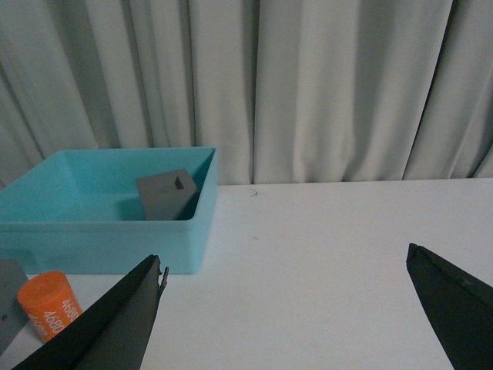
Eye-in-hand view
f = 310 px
1. Measure how far the orange cylinder is from the gripper's fingertips. Roughly is fine. Tell me briefly.
The fingertips are 32 cm from the orange cylinder.
